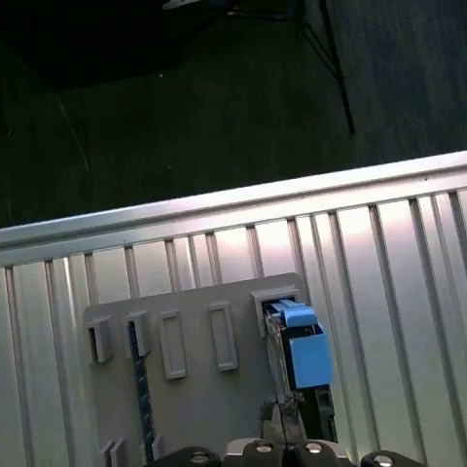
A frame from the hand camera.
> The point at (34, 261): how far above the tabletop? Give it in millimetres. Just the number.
0
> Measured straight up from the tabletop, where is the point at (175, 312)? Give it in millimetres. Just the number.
17
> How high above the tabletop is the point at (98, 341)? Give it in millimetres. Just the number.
29
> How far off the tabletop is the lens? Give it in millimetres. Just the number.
366
